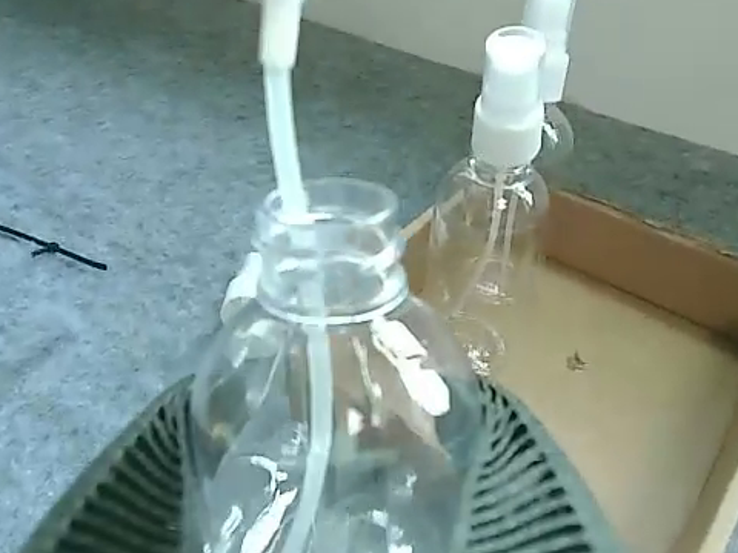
Operator: what depth is the cardboard box seen at (632,394) at
Round it. Answer in a sentence.
Robot: From the viewpoint of this photo, the cardboard box seen at (632,394) is 11in away.
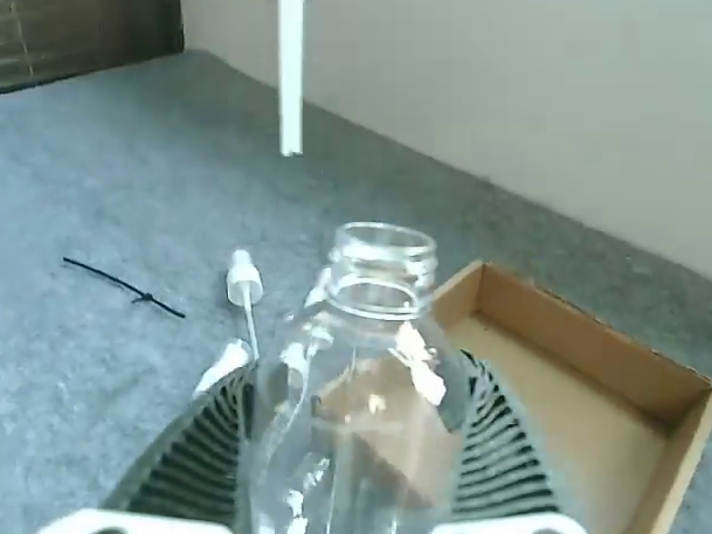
Operator: what depth is the point at (359,291) at
Round it. Answer in a sentence.
Robot: From the viewpoint of this photo, the point at (359,291) is 4in away.
